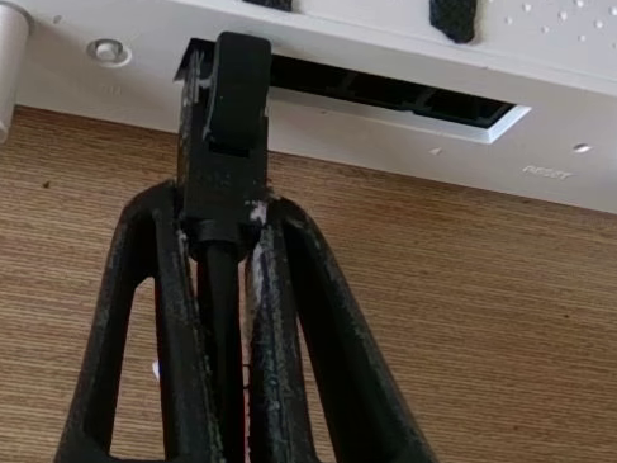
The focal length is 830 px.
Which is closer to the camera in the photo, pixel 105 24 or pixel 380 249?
pixel 105 24

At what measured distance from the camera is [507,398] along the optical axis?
0.491ft

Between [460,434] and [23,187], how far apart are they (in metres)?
0.084

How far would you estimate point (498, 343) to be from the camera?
0.501ft

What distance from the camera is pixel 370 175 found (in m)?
0.155

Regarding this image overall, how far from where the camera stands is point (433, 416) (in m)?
0.143

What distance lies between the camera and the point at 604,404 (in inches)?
6.16

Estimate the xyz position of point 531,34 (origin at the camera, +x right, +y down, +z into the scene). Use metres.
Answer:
(0.031, -0.028, 0.127)

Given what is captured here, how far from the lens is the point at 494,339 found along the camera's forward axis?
0.153 metres

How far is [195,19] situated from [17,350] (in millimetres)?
56

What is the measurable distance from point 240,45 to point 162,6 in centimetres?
1.2

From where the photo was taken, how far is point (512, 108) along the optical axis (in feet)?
0.446

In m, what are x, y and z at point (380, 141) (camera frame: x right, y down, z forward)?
(0.011, -0.015, 0.141)

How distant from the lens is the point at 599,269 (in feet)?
0.546

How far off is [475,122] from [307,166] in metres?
0.030

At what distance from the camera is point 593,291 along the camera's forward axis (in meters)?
0.164

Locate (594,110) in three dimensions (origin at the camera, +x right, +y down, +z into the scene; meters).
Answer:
(0.041, -0.018, 0.133)

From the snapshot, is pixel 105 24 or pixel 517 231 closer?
pixel 105 24

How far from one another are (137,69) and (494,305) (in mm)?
77

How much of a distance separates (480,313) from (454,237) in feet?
0.047
